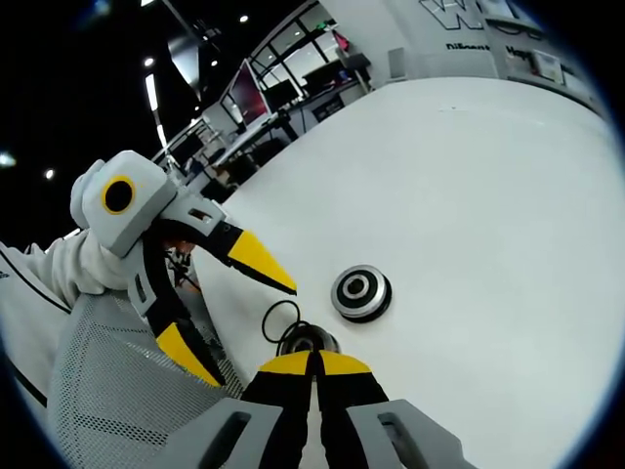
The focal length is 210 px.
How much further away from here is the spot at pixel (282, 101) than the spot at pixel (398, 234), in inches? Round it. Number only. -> 61
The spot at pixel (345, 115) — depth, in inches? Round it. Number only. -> 21
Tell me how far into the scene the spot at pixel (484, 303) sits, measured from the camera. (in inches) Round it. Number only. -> 4
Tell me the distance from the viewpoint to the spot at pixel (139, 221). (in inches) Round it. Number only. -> 4
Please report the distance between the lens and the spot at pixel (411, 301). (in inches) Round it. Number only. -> 5
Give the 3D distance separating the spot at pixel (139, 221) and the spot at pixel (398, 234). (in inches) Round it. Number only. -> 8
